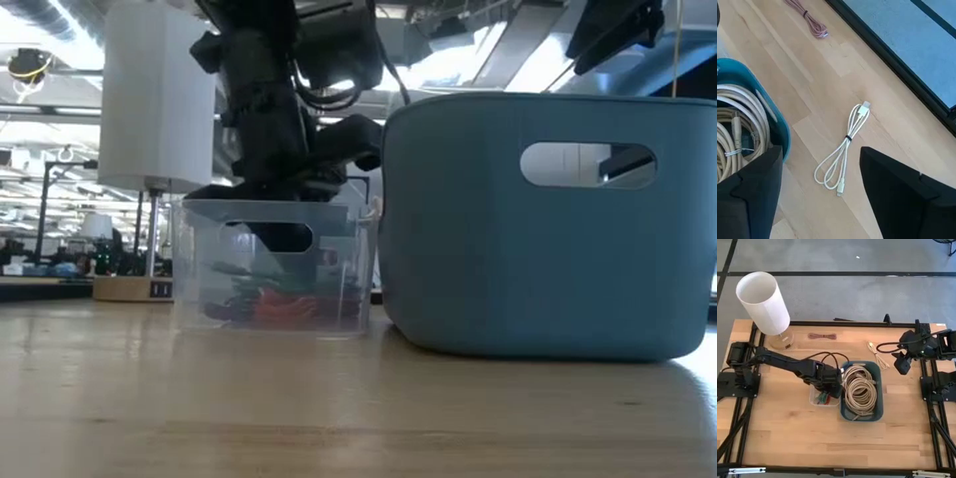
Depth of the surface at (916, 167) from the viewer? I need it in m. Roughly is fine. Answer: 0.41 metres
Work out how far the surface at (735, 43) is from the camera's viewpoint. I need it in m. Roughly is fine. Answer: 0.44 metres
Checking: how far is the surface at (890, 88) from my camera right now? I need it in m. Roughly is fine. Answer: 0.46 metres
